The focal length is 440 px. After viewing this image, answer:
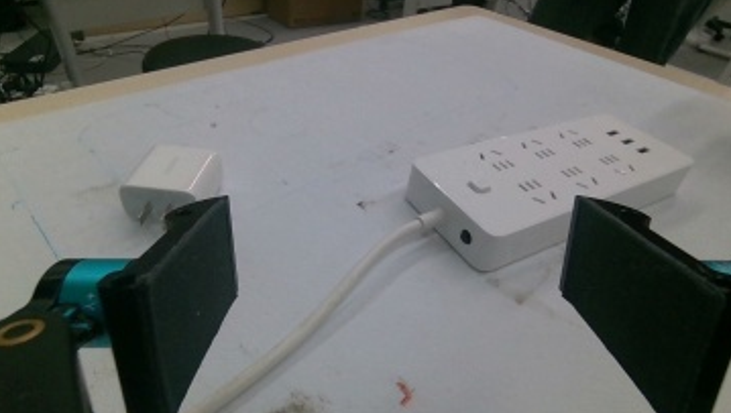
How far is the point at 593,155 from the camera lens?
33.1cm

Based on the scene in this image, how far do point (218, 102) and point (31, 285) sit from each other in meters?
0.227

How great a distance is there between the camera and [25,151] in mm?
317

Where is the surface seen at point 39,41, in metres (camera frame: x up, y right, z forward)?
(0.699, -1.380, 1.861)

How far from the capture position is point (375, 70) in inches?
19.52

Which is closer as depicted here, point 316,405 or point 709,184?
point 316,405

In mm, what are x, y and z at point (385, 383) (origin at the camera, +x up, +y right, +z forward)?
(-82, 9, 202)

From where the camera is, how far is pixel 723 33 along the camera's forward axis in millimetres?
2933

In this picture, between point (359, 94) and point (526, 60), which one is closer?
point (359, 94)

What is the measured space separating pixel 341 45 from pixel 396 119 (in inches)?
7.54

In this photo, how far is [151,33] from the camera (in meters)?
2.253

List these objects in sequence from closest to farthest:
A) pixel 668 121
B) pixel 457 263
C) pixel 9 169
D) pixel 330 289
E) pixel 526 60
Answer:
pixel 330 289
pixel 457 263
pixel 9 169
pixel 668 121
pixel 526 60

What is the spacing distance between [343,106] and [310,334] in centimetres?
25.3

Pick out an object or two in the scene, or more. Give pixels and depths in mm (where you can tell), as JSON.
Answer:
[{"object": "adapter", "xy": [172, 180], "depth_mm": 261}, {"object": "cable", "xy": [263, 363]}, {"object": "strip", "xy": [550, 188], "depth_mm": 292}]

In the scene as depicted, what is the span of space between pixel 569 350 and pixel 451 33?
1.676 ft

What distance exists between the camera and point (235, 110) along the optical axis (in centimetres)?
39.4

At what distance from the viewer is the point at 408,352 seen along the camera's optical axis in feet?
0.710

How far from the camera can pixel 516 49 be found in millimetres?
602
